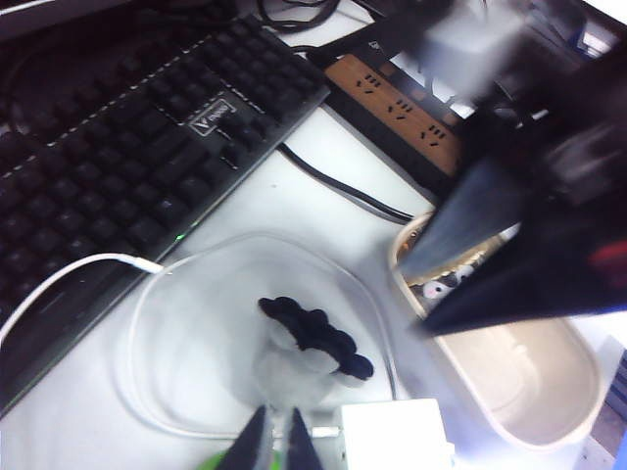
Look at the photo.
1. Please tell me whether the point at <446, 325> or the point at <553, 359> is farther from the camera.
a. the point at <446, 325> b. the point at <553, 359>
b
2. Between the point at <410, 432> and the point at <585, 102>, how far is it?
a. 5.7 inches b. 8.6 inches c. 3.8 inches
b
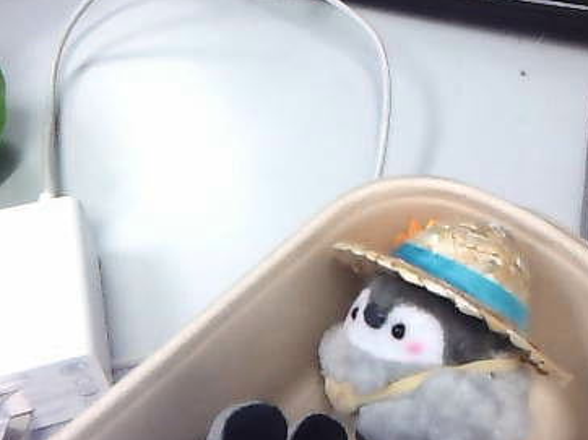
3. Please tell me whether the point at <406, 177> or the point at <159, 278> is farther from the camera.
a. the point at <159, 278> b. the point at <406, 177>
a
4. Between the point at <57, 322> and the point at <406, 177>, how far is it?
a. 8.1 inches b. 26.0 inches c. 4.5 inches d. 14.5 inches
c
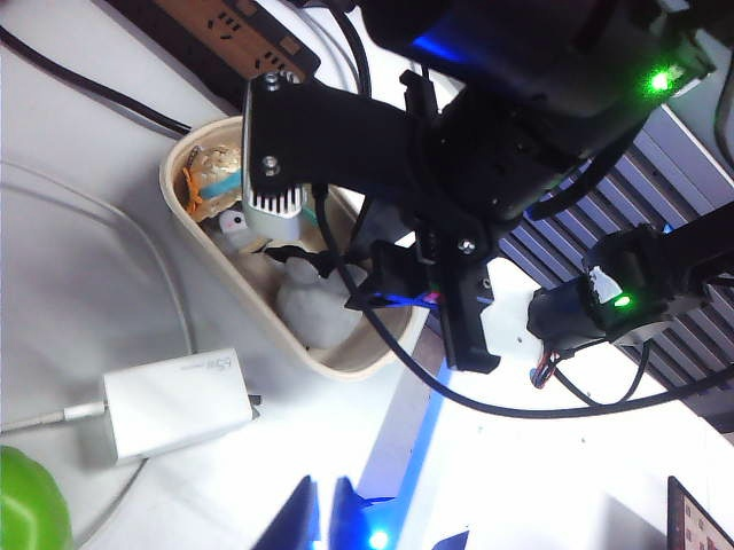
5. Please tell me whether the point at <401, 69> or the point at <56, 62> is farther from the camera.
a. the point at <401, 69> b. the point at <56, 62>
a
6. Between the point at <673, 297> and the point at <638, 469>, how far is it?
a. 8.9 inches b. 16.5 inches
a
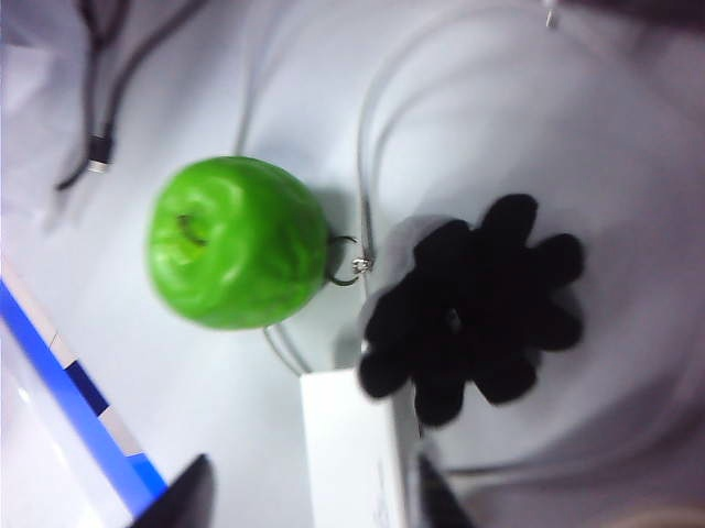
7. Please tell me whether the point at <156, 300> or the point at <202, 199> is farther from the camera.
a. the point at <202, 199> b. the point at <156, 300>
b
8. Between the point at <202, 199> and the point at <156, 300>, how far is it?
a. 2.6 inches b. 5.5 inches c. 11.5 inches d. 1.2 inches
b
